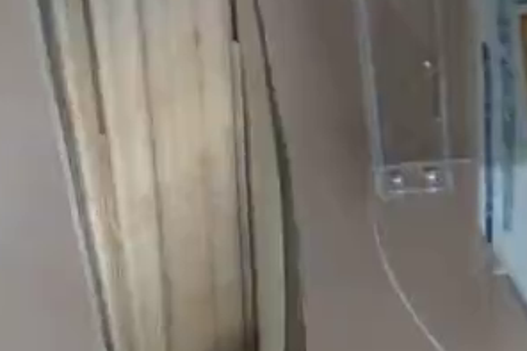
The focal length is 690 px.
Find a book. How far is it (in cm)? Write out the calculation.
Position in the image: (178, 287)
Edge pixels: (91, 277), (286, 243)
Size in the image = √((286 − 91)² + (277 − 243)²) = 198 px
Real size ≈ 2.6 cm
Depth = focal length × real size / size in the image = 690 × 2.6 / 198 = 9.1 cm
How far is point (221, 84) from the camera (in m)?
0.082
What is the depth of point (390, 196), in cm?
42.7
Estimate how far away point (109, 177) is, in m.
0.081
